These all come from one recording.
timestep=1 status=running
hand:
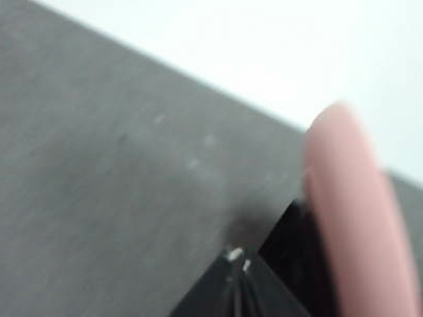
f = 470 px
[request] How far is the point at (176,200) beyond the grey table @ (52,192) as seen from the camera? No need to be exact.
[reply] 0.07 m.
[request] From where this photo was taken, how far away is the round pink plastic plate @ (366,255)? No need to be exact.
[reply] 0.22 m.
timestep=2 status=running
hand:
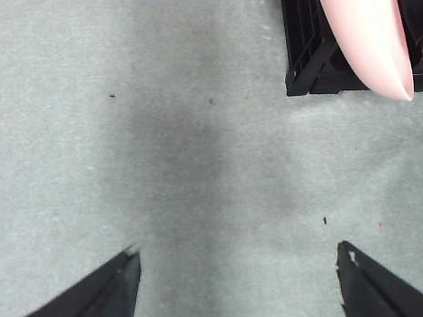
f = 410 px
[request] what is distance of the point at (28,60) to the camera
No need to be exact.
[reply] 0.32 m from the camera.
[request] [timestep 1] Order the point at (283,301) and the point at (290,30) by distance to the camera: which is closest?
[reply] The point at (283,301), I think.
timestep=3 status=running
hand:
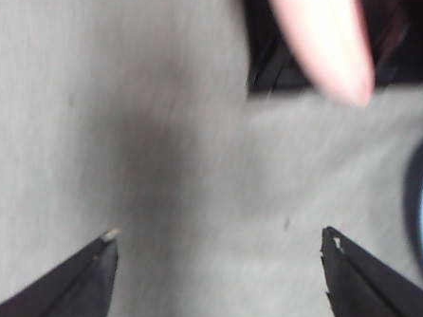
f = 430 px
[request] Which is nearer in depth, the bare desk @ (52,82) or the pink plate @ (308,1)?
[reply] The pink plate is nearer.
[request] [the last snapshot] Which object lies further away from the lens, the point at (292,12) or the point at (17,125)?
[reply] That would be the point at (17,125).
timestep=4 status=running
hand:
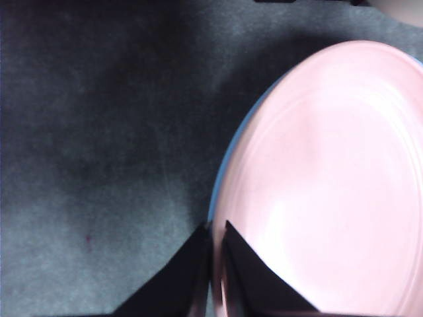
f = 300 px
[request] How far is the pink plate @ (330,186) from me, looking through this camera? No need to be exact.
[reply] Depth: 0.17 m.
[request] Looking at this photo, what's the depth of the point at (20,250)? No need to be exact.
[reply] The depth is 0.13 m.
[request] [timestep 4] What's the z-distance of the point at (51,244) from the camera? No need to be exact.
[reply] Maybe 0.13 m.
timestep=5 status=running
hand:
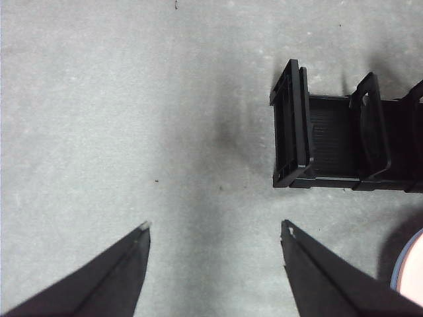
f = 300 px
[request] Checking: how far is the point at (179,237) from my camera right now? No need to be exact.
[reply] That's 0.32 m.
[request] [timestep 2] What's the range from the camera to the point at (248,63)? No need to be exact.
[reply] Around 0.33 m.
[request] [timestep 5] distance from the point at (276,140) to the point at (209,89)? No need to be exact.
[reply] I get 0.11 m.
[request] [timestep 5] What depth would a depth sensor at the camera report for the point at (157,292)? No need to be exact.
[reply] Maybe 0.31 m.
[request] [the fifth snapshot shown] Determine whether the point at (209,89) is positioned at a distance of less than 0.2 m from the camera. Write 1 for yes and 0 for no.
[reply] 0
